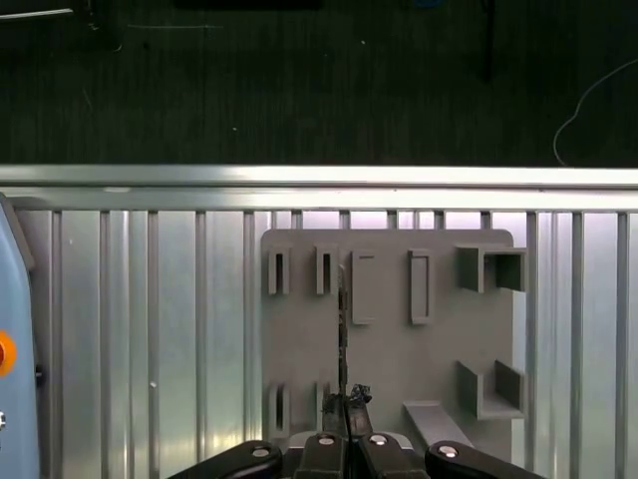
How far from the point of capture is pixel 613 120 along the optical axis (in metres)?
1.156

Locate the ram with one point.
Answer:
(341, 319)

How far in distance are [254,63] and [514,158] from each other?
79.8 cm

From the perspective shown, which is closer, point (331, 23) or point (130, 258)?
point (130, 258)

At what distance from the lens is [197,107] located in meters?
1.119

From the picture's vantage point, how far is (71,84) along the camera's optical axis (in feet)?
3.670

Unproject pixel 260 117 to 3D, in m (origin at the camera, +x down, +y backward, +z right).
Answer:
(-0.362, -1.121, -0.162)

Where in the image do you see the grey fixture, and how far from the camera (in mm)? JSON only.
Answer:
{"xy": [389, 370], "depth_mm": 323}

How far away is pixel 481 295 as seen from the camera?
0.324 meters

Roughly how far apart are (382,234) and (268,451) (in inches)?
9.26

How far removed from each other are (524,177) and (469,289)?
112mm

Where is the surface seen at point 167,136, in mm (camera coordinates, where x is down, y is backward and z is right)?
(-310, -1123, -427)

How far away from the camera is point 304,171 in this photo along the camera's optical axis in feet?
1.068

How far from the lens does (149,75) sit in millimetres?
1116

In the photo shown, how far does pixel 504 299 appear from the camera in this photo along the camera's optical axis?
32.5 centimetres

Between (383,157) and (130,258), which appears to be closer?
(130,258)

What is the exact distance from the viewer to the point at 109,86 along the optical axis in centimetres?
111.8

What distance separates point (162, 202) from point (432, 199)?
223mm

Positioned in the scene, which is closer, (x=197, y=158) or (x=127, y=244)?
(x=127, y=244)
